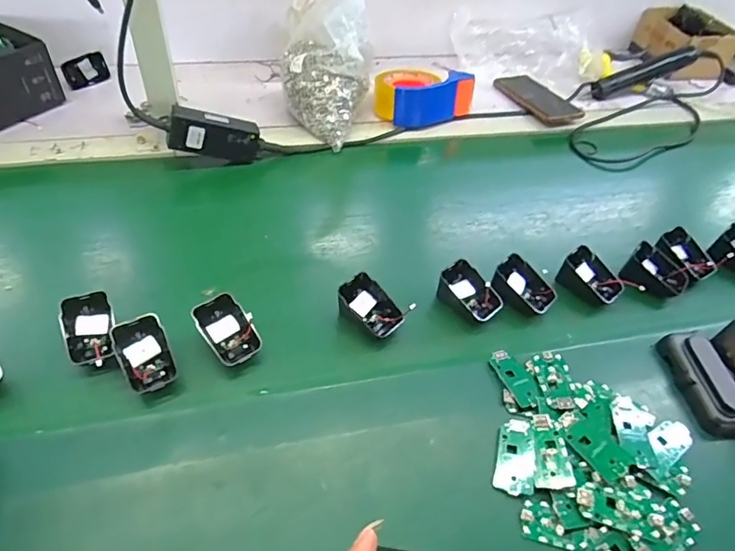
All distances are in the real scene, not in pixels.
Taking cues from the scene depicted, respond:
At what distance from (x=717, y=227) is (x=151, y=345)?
883 mm

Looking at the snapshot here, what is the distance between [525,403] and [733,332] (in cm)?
23.5

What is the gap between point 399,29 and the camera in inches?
37.46

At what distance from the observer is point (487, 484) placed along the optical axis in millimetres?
422

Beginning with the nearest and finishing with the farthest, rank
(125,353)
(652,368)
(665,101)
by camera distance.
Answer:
(125,353), (652,368), (665,101)

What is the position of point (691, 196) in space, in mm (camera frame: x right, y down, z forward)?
(608, -147, 954)

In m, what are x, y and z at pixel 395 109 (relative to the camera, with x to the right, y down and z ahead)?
(0.042, -0.258, 0.775)

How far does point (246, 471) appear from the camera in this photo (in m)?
0.407

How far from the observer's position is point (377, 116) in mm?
819

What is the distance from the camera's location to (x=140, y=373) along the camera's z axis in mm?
446

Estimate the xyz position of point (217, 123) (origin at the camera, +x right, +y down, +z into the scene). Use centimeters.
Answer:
(-19.7, -19.8, 64.3)

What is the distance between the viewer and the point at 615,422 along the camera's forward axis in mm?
465

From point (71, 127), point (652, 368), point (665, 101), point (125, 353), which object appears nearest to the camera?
point (125, 353)

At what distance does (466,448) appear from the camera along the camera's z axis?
43.7cm

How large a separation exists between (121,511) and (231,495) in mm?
83

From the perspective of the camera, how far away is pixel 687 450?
1.498 ft

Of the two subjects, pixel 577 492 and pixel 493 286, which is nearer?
pixel 577 492

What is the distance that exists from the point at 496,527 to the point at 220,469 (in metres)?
0.233

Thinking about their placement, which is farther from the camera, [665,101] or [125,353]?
[665,101]

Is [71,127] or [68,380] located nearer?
[68,380]

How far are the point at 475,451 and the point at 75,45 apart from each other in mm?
846

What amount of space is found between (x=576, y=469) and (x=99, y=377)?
1.451ft

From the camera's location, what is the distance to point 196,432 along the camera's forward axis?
0.424 m
